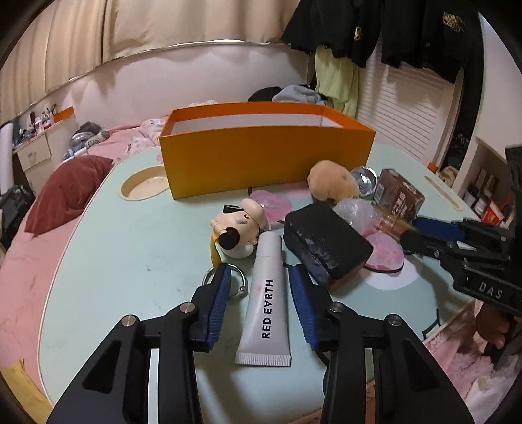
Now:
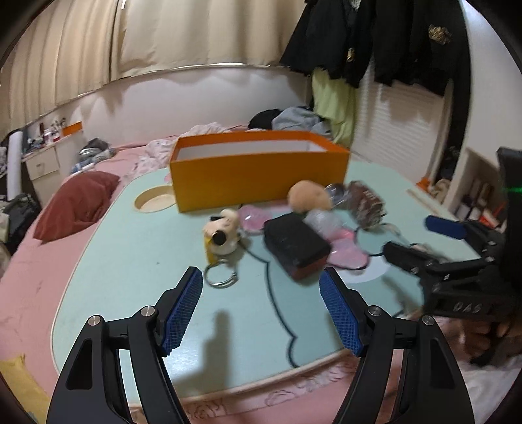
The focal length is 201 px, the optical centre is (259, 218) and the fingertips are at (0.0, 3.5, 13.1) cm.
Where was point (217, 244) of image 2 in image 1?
[227, 245]
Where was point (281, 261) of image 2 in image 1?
[308, 264]
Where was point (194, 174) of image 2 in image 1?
[190, 151]
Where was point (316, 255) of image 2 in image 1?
[359, 258]
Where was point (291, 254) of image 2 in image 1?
[325, 256]
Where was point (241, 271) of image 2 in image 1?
[256, 278]
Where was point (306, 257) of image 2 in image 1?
[348, 259]
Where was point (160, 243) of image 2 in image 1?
[151, 239]
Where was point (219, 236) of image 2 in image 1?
[230, 236]
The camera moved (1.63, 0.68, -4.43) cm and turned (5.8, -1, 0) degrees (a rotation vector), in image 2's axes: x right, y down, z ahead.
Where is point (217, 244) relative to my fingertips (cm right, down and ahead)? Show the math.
In image 1: (227, 245)
Lens distortion: small
With the camera's turn undone = (227, 245) rotated by (-5.8, 1, 0) degrees = (230, 266)
Disparity in y = 266 − 244 = 22 px
Pixels from centre = 266 − 218 = 48 px
Depth = (focal length × move down − pixels from centre × move ahead) ÷ disparity = (201 × 0.68 − 48 × (-4.43)) ÷ 22 = (136.68 − (-212.64)) ÷ 22 = 349.32 ÷ 22 = 15.9 cm
Right of the camera = (x − centre x) × depth ÷ focal length = (217 − 259) × 15.9 ÷ 201 = -3.3 cm
Down from the camera = (y − centre y) × depth ÷ focal length = (244 − 218) × 15.9 ÷ 201 = 2.1 cm
From the fingertips = (right, down, depth) − fingertips = (-3.3, 2.1, 15.9) − (0.0, 3.5, 13.1) = (-3.3, -1.4, 2.8) cm
Between the fingers? no
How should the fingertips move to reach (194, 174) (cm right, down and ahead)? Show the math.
In image 1: (190, 151)
Lens distortion: small
With the camera's turn undone = (190, 151) rotated by (-5.8, 1, 0) degrees = (196, 173)
Disparity in x = 196 − 194 = 2 px, too small to triangulate
Depth ≈ 21.0 cm
Right of the camera ≈ -7.1 cm
Down from the camera ≈ -4.8 cm
From the fingertips = (right, down, depth) − fingertips = (-7.1, -4.8, 21.0) − (0.0, 3.5, 13.1) = (-7.1, -8.3, 7.9) cm
Between the fingers? no
